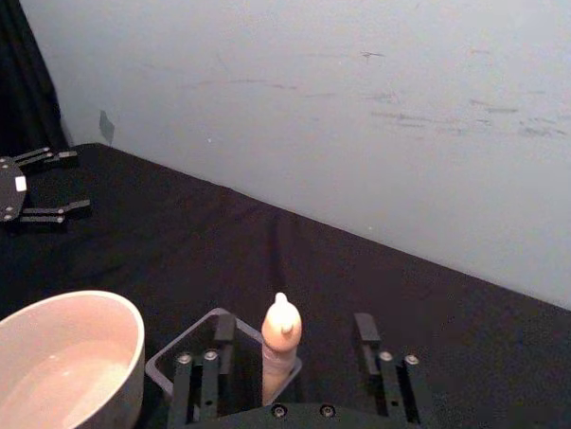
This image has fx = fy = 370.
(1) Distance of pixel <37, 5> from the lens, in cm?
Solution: 73.7
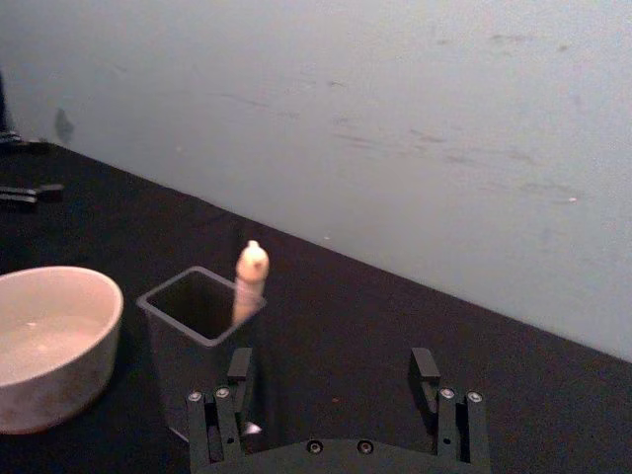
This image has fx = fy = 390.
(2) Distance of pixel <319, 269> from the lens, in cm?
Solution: 50.0
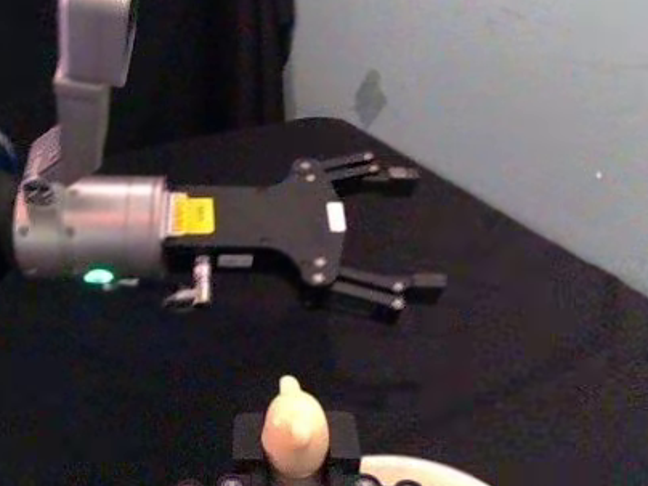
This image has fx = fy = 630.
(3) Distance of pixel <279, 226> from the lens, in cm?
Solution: 33.7
